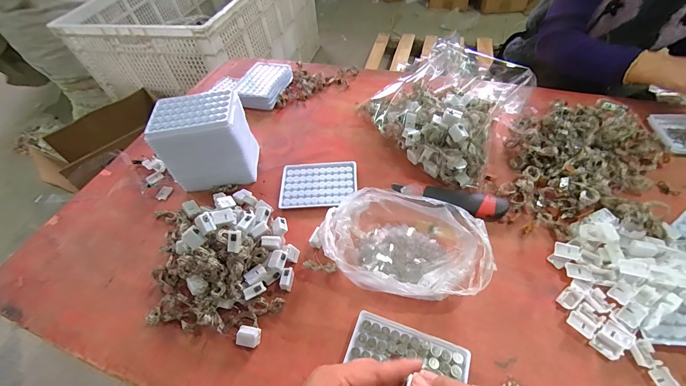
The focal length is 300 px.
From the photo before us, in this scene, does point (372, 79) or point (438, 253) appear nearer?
point (438, 253)

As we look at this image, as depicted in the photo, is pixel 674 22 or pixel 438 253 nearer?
pixel 438 253

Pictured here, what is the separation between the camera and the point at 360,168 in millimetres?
531

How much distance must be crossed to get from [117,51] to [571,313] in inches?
57.14

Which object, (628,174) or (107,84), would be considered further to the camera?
(107,84)

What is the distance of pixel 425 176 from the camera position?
51.2 cm

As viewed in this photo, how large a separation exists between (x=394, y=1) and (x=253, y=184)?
7.599ft

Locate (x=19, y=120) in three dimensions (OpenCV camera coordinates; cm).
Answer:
(-168.7, -37.9, 155.7)

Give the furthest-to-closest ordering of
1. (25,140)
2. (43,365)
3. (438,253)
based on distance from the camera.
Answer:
1. (25,140)
2. (43,365)
3. (438,253)

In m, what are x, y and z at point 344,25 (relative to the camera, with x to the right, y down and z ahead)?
(0.013, -1.158, 2.062)

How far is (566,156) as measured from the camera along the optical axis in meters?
0.472

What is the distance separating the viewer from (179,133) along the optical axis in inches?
17.41

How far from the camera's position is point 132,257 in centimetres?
45.8

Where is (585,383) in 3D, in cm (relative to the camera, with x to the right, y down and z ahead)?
(25.9, 20.3, 31.9)

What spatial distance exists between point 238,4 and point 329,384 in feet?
4.095

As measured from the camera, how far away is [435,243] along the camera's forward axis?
431 millimetres

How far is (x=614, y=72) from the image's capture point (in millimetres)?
593

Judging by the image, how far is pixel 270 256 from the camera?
0.409 metres

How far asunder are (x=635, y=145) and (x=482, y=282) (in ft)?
1.297

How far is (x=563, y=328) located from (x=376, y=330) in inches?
8.75

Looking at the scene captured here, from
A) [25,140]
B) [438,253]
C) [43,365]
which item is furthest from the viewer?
[25,140]

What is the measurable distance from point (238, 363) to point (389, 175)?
0.351 m

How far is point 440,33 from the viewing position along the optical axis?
6.303 feet
